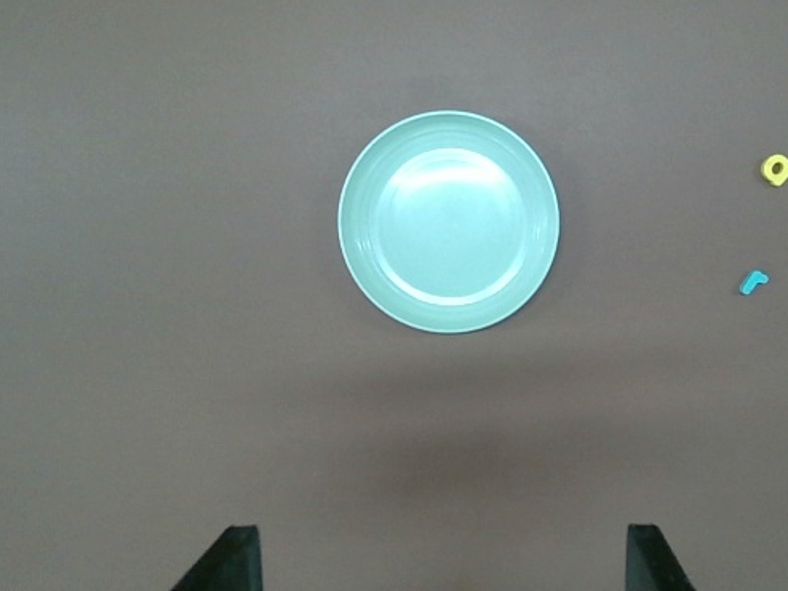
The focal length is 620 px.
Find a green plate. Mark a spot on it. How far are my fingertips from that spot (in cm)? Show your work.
Where the fingertips would meet: at (445, 538), depth ≈ 16.4 cm
Green plate: at (448, 224), depth ≈ 57.2 cm
Forward = object depth − fingertip depth = 57.2 − 16.4 = 40.8 cm
Right of the fingertips ≈ -2.3 cm
Down from the fingertips ≈ -13.6 cm
Distance = √(forward² + right² + down²) = √(40.8² + (-2.3)² + (-13.6)²) = 43.1 cm
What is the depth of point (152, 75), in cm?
55.9
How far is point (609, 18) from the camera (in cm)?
55.3
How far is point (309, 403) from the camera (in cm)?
60.0
